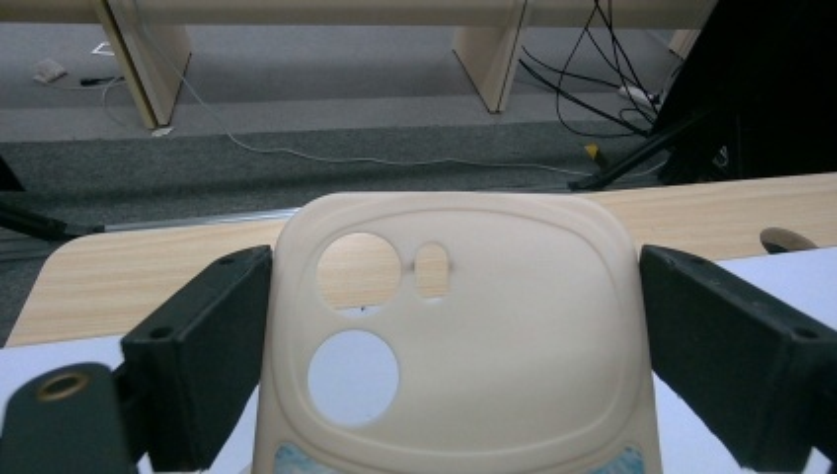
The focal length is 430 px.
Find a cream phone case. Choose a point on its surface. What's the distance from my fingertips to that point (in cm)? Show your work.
Where the fingertips would meet: pixel (454, 265), depth ≈ 11.4 cm
Cream phone case: pixel (474, 374), depth ≈ 8.9 cm
Forward = object depth − fingertip depth = 8.9 − 11.4 = -2.5 cm
Right of the fingertips ≈ 0.2 cm
Down from the fingertips ≈ 2.1 cm
Total distance = √(forward² + right² + down²) = √((-2.5)² + 0.2² + 2.1²) = 3.3 cm
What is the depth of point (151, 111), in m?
1.378
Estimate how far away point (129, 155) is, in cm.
131.8
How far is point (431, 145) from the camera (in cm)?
148.6
